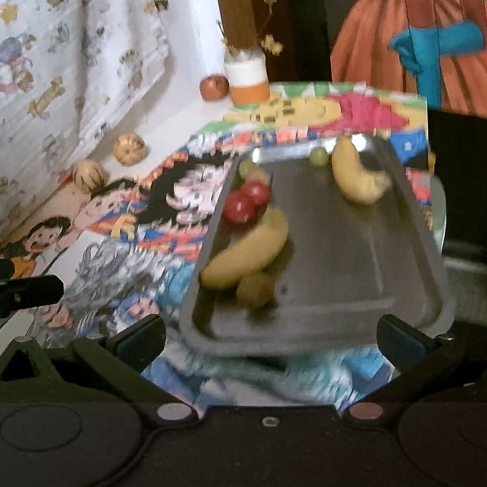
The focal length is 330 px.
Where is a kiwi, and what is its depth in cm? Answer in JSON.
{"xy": [255, 289], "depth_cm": 24.1}
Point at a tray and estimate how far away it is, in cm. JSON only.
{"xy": [354, 287], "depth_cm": 25.0}
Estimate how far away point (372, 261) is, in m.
0.26
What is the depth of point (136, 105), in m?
0.55
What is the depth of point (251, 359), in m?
0.22
